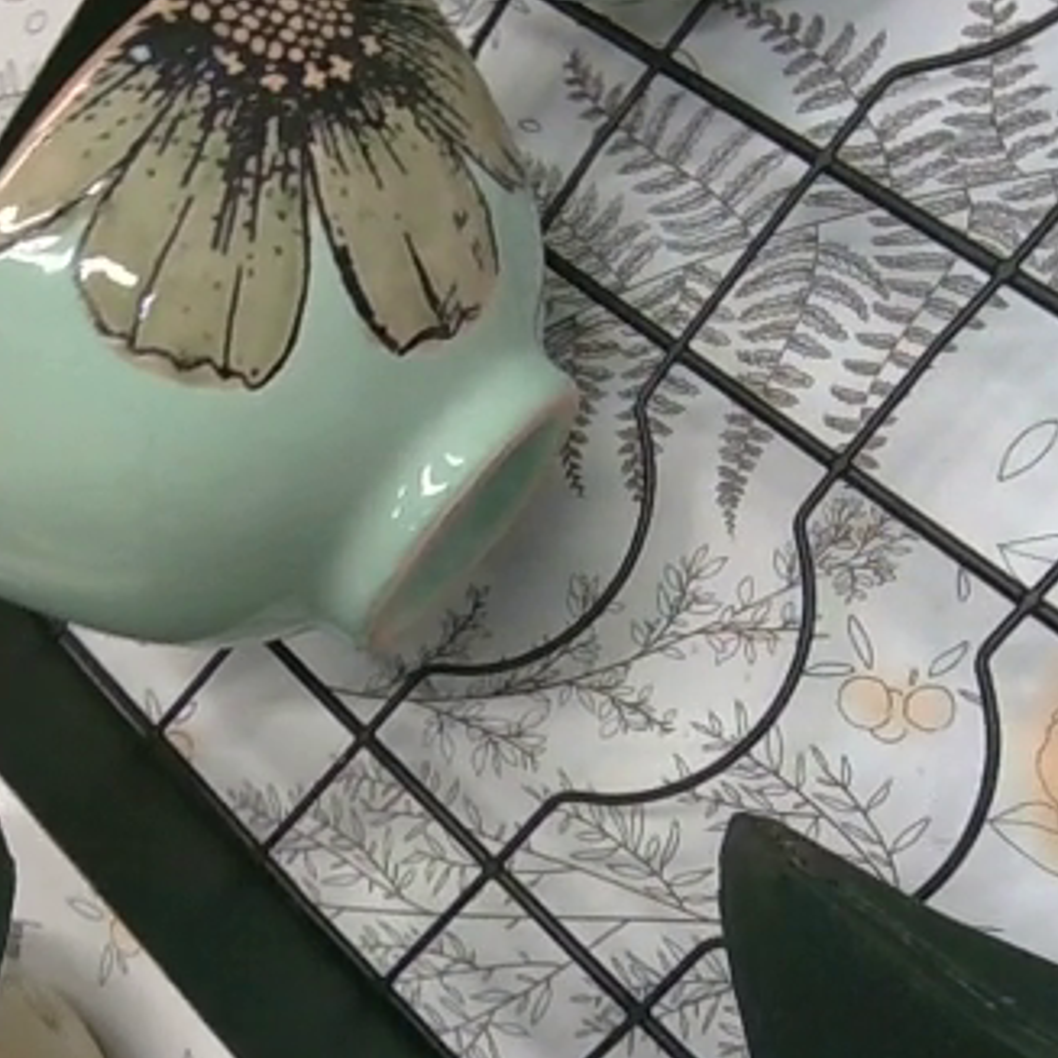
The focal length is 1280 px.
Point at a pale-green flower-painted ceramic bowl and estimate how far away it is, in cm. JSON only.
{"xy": [231, 389], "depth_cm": 16.0}
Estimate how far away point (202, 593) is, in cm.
18.3
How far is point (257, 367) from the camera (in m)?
0.16
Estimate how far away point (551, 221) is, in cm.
25.3
